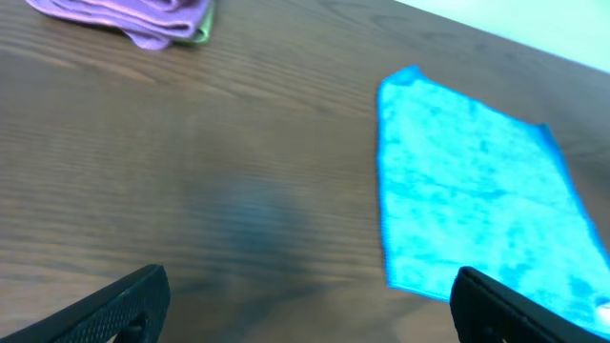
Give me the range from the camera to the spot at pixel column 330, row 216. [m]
Approx. 0.268 m
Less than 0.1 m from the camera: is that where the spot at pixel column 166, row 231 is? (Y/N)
N
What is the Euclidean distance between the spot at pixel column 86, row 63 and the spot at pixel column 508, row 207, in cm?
Approx. 45.8 cm
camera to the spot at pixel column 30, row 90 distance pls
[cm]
Approx. 23.7 cm
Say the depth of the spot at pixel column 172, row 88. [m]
Approx. 0.286 m
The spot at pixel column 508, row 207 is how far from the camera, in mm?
Approx. 358 mm
